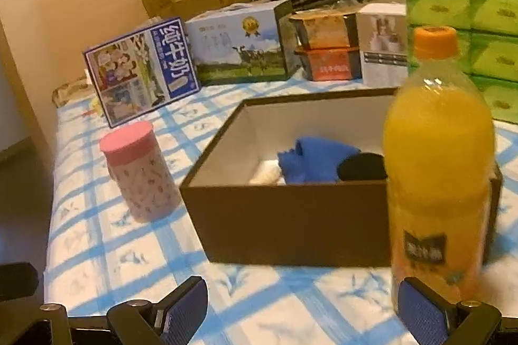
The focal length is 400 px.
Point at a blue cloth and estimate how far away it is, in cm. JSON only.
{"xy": [314, 160], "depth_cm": 54.0}
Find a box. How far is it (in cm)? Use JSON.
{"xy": [144, 70], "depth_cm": 95.9}
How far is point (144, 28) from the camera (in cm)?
91.7
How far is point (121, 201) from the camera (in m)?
0.645
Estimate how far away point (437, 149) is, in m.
0.257
